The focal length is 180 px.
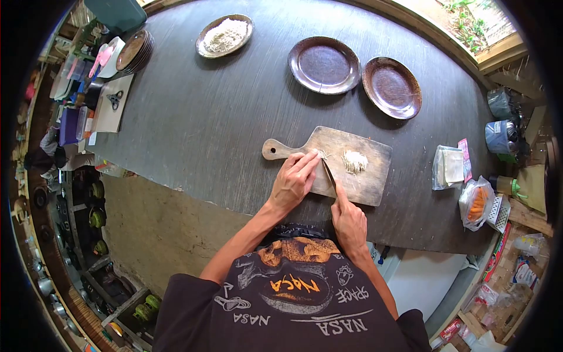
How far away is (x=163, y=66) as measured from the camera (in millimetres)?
424

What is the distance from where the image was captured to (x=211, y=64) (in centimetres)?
41.4

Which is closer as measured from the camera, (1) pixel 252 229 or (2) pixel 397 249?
(1) pixel 252 229

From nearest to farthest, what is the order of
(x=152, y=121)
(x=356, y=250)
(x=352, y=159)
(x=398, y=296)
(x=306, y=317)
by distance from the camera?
(x=306, y=317)
(x=356, y=250)
(x=352, y=159)
(x=152, y=121)
(x=398, y=296)

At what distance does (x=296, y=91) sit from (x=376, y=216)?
39.0 centimetres

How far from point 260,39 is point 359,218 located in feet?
1.807

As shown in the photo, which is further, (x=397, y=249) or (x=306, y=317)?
(x=397, y=249)

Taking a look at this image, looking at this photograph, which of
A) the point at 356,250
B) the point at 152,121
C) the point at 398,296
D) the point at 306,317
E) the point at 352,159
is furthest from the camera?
the point at 398,296

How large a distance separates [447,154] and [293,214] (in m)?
0.507

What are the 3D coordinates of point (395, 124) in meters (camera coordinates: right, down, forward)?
(0.300, -0.158, 0.401)

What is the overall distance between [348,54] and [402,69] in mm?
174

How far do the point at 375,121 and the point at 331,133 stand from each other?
134 millimetres

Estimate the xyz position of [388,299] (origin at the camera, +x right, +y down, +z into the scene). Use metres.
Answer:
(0.247, 0.276, 0.307)

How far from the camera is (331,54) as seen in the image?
0.384 meters

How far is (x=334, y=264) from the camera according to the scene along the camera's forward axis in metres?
0.293

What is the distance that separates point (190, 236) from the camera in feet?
4.964

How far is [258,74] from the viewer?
0.412m

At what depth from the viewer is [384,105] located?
1.246ft

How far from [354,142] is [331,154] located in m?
0.067

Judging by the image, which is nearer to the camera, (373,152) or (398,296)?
(373,152)

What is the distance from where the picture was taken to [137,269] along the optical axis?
1681 millimetres

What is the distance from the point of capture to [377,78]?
380 millimetres

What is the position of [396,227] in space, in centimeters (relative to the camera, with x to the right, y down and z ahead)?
(32.8, 13.0, 43.9)
